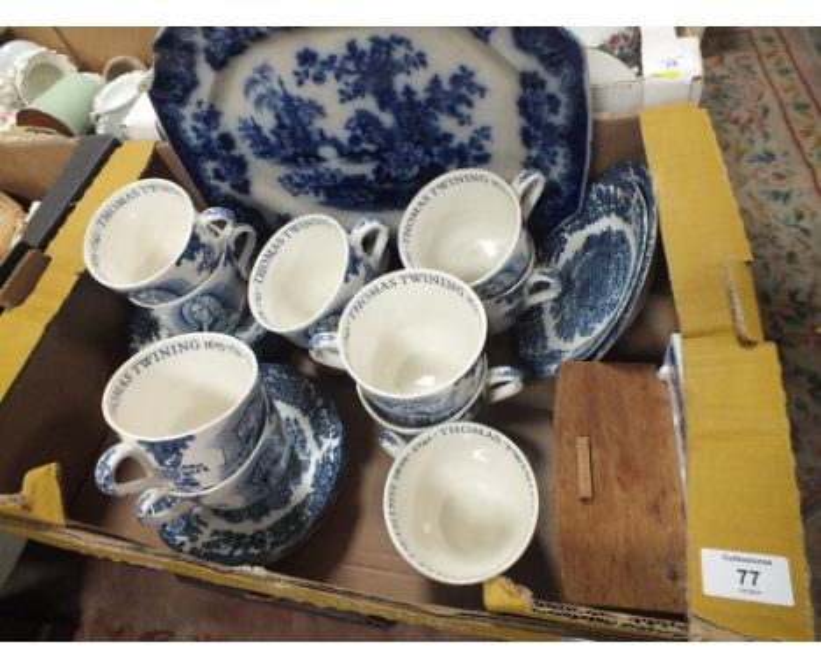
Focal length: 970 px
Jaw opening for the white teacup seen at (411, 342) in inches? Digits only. 4.1
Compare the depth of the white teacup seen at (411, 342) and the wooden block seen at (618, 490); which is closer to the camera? wooden block
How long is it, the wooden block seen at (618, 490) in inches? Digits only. 5.9
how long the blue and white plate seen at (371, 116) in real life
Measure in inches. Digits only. 11.8
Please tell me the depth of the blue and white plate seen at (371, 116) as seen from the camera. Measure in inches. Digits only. 26.7
